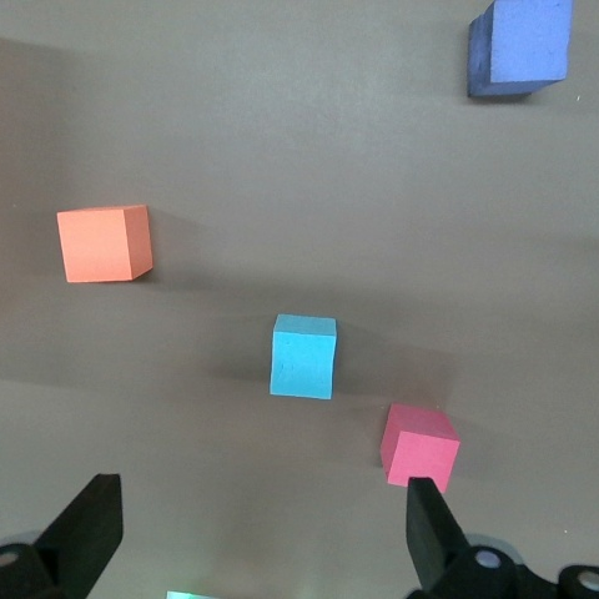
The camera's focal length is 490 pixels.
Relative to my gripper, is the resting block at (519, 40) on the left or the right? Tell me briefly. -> Looks like right.
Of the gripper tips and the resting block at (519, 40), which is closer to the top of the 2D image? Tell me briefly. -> The resting block at (519, 40) is nearer the top of the 2D image than the gripper tips.
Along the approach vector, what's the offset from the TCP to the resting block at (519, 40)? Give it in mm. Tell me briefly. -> 227 mm from the fingertips.
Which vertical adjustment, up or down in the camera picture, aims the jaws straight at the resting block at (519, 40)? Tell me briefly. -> The answer is up.
